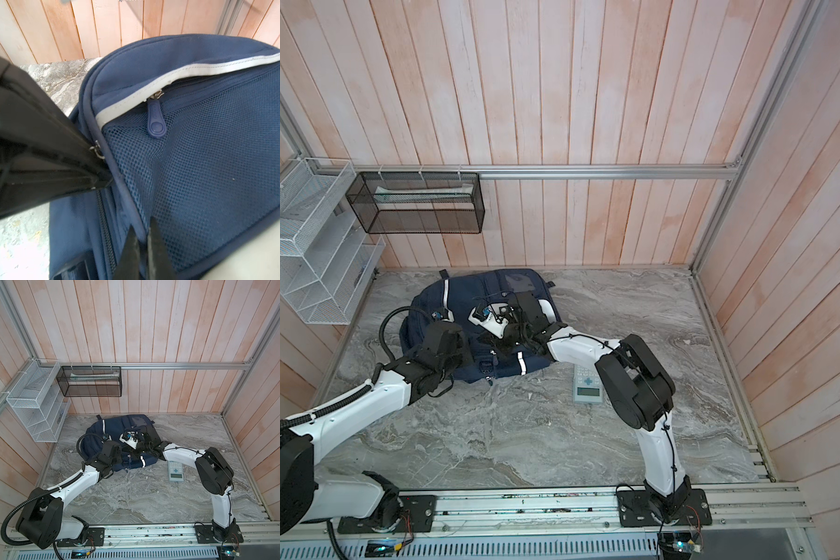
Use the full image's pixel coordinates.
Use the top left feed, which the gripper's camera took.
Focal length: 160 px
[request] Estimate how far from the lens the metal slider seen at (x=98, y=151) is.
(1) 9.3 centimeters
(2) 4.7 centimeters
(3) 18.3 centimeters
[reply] 1
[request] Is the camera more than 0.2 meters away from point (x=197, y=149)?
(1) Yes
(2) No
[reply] 2
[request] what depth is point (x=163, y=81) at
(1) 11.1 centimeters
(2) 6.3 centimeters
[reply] 1
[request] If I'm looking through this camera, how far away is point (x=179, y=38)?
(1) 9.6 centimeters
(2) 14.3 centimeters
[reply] 2
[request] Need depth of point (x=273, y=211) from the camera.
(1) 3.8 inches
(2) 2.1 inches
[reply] 1
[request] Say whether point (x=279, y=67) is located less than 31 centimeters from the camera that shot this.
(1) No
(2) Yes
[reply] 2
